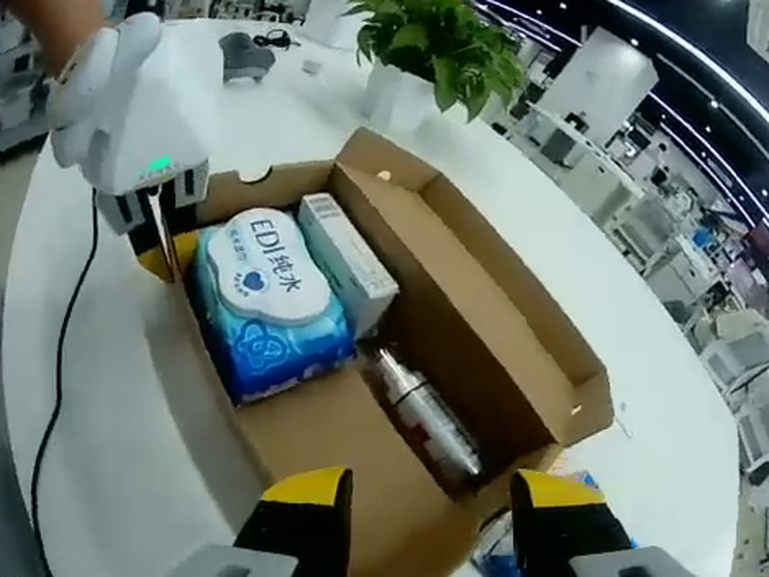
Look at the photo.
When rendering a z-buffer whose values increase with distance from the camera, which has the larger value, the potted plant or the bottle seen at (430, 425)? Return JSON. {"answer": "the potted plant"}
Reading the photo row by row from the bottom, which of the bottle seen at (430, 425) or the potted plant would you reach first? Return JSON. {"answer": "the bottle"}
If this scene were split into depth-ordered layers for compositing, would the layer for the potted plant sit above the layer for the bottle seen at (430, 425)? Return JSON. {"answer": "no"}
